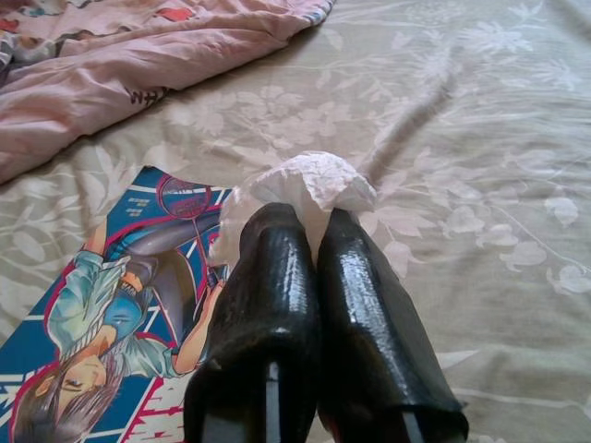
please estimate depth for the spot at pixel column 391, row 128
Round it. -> 36 cm.
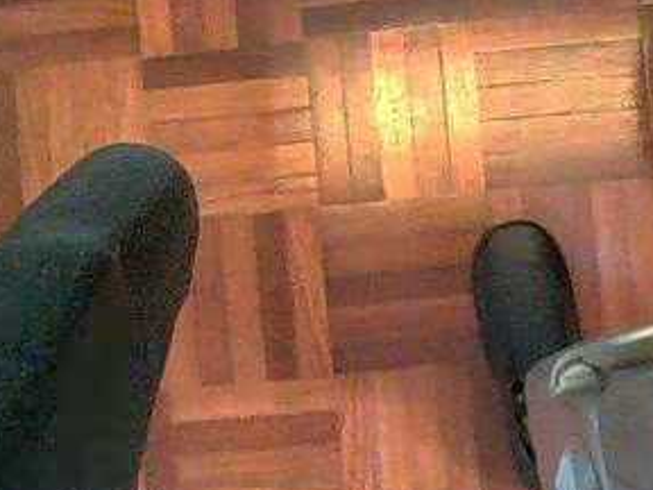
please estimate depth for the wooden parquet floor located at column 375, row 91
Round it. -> 65 cm.
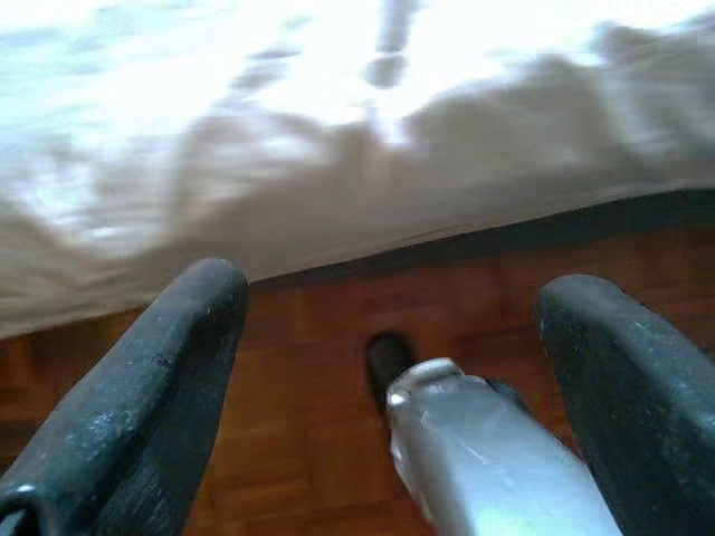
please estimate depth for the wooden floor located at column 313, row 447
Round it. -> 71 cm.
